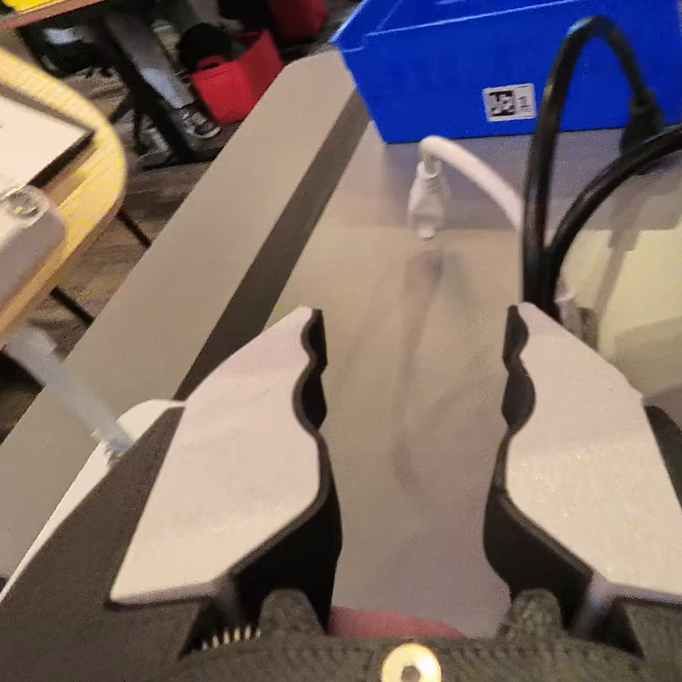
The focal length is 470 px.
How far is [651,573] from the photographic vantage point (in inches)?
2.19

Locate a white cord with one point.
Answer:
(482, 178)

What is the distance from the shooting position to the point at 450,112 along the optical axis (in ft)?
1.359

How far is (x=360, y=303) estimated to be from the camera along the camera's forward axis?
13.81 inches

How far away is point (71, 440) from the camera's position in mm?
378

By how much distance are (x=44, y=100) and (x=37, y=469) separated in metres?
0.258

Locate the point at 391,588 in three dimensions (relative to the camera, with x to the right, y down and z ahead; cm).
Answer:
(2.7, 11.8, 22.2)

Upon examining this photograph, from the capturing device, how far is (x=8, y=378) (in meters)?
1.853

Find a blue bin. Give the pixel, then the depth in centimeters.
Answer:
(461,60), 36.8 centimeters

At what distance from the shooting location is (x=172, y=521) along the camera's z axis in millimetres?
73

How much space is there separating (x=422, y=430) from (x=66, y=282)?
7.346ft

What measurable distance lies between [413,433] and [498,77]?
296 millimetres

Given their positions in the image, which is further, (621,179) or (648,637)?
(621,179)

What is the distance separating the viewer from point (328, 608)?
0.227m

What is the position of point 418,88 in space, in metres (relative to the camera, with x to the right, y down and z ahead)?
(0.072, -0.218, 0.407)

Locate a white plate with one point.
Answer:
(137, 420)

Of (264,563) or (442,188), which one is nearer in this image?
(264,563)

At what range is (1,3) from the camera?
7.654 feet

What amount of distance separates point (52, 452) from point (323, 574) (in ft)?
1.188

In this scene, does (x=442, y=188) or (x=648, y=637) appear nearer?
(x=648, y=637)
